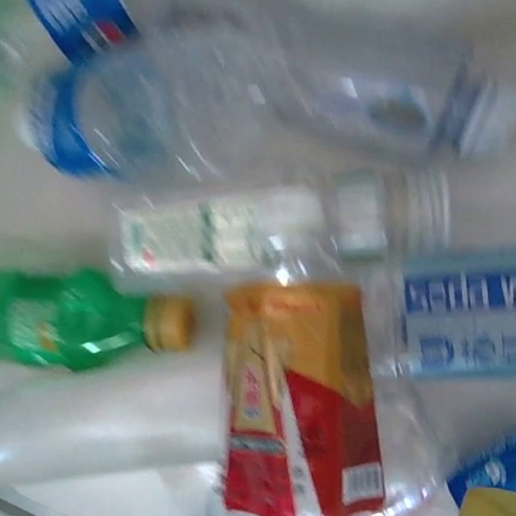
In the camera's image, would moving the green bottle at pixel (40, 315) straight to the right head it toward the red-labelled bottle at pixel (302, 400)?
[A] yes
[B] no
[A]
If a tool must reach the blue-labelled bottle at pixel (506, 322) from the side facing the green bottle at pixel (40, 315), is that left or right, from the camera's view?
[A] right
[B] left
[B]
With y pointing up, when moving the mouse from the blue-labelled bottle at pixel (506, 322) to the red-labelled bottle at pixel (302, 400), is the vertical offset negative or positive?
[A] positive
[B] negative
[B]
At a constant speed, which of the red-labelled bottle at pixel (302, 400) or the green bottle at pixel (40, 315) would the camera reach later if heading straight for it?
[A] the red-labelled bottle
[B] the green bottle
[B]
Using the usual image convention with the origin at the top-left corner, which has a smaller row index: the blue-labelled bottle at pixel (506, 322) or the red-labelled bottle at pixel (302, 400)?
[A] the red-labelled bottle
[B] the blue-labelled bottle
[B]
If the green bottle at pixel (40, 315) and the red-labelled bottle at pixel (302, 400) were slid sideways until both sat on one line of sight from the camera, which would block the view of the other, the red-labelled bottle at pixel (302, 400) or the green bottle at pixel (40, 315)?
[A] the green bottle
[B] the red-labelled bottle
[B]
